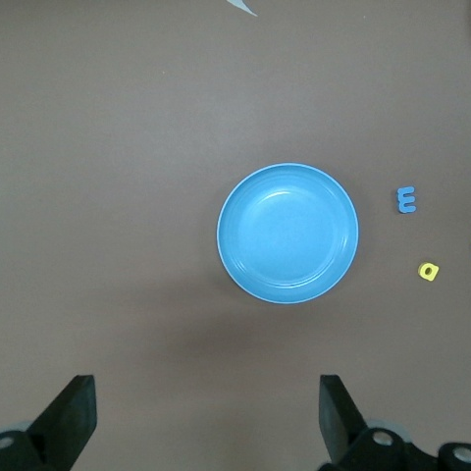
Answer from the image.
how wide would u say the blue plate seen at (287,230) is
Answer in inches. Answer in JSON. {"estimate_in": 7.8}
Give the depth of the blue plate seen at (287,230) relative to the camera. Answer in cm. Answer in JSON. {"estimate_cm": 54.6}
